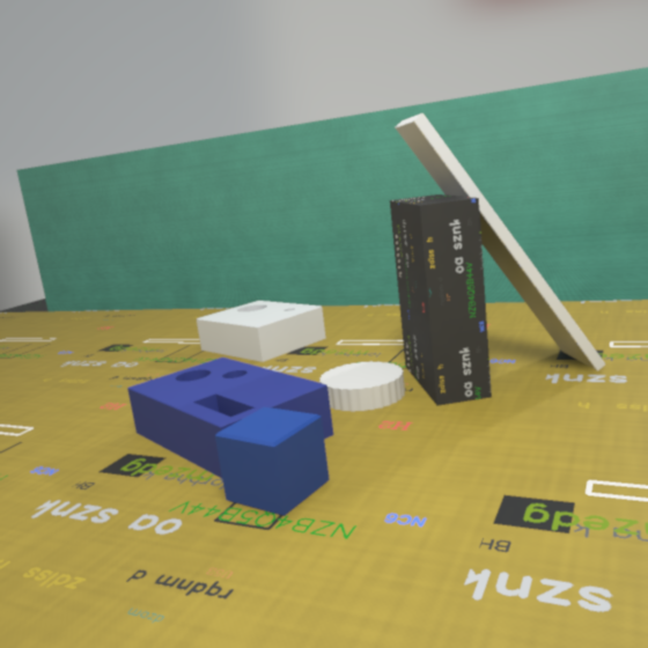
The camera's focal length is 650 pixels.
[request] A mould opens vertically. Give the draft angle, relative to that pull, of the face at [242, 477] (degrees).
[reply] 0°.
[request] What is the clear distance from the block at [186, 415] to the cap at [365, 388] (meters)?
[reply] 0.028 metres.
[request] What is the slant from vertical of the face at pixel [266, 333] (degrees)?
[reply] 0°.
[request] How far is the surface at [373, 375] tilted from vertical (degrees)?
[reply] 90°.
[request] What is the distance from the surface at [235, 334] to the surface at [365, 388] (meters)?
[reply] 0.191 metres.
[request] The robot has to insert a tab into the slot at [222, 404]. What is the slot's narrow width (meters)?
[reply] 0.015 metres.
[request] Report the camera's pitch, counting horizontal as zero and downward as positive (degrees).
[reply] 13°.
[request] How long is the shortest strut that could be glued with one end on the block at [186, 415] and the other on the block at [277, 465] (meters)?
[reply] 0.007 metres.
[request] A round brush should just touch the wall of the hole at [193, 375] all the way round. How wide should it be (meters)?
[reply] 0.023 metres.
